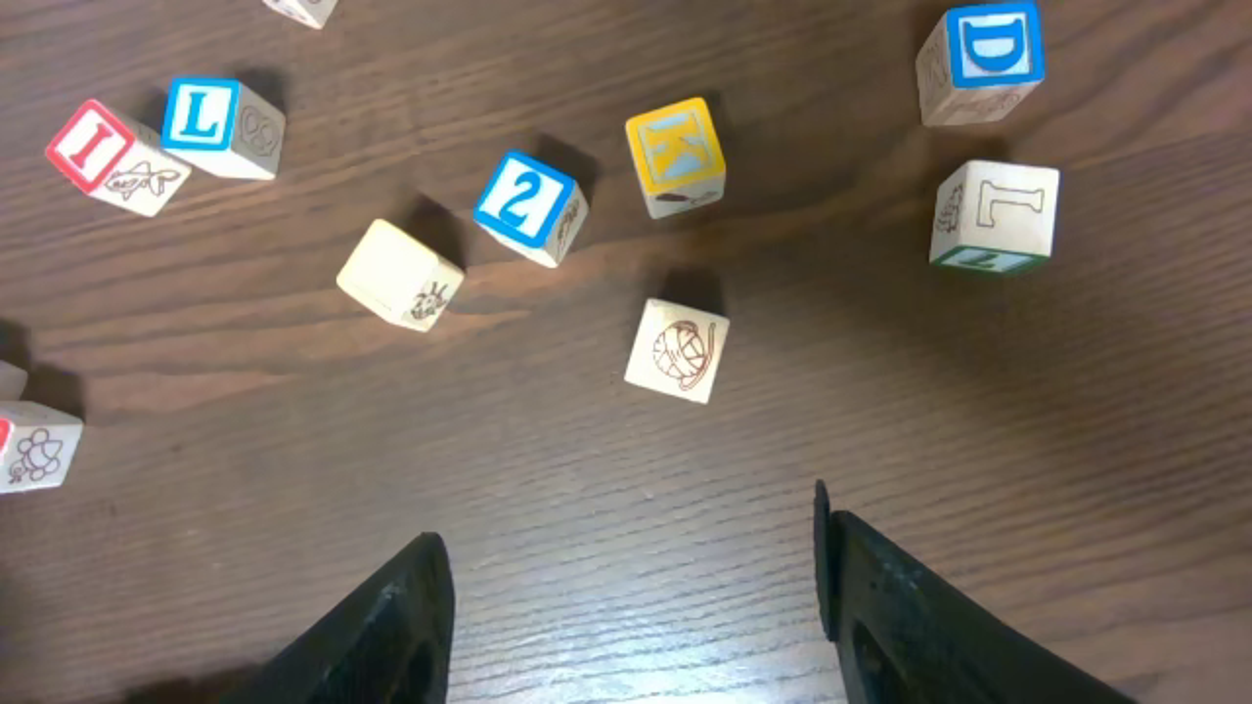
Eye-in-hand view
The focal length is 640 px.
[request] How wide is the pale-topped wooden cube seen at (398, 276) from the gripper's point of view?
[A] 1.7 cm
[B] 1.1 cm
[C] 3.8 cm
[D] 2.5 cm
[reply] C
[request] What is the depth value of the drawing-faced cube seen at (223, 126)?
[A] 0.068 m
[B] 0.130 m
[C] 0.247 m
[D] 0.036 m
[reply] C
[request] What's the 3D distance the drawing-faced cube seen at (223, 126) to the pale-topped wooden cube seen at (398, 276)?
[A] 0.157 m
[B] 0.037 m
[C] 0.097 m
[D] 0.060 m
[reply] C
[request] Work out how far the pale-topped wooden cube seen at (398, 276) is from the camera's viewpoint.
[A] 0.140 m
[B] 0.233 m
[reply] B
